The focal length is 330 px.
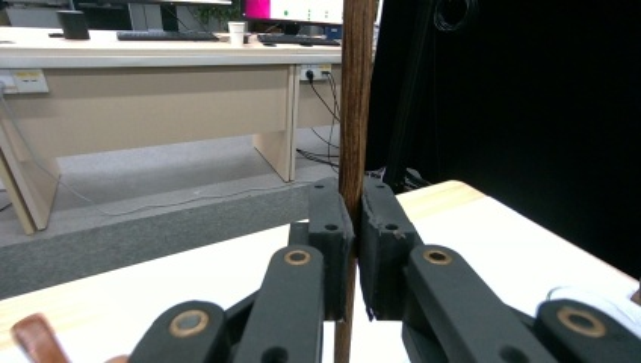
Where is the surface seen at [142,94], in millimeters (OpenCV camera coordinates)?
(-735, -365, 1356)

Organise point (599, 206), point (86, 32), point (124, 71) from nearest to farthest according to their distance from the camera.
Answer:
1. point (599, 206)
2. point (124, 71)
3. point (86, 32)

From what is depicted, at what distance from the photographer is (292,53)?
157.2 cm

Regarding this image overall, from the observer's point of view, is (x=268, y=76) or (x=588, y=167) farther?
(x=268, y=76)

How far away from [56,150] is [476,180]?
1.76m

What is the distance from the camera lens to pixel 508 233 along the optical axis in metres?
0.53

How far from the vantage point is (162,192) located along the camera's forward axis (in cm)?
177.7

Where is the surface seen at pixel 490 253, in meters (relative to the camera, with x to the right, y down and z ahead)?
(0.253, 0.105, 0.483)

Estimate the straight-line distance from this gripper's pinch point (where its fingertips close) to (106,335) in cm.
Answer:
34.3

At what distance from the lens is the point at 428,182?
5.582ft

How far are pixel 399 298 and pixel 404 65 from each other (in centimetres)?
158.5

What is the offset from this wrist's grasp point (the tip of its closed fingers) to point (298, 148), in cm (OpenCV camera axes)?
(-15.9, -24.4, 222.7)

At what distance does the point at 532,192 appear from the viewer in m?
1.22

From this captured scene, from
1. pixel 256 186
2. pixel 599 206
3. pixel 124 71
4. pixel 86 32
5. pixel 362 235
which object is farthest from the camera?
pixel 256 186

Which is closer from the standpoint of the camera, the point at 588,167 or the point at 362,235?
the point at 362,235

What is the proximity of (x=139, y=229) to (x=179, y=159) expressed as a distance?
2.421 feet

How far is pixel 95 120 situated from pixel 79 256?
0.56 m

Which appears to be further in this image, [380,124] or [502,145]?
[380,124]

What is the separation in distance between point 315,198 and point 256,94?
5.266ft

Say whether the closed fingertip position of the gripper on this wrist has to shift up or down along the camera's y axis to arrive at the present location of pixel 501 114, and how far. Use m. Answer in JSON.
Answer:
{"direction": "up", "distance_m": 0.271}

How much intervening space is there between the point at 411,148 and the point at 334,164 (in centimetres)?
61.9

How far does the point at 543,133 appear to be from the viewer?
3.772 feet

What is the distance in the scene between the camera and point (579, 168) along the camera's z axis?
3.529ft

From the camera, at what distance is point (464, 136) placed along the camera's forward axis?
1.43 meters

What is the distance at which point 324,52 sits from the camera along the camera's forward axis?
5.449 ft

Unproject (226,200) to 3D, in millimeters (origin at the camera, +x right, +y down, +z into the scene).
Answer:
(-502, 98, 1761)

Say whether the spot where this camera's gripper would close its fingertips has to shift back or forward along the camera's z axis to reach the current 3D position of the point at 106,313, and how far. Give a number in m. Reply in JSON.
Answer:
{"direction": "forward", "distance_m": 0.253}
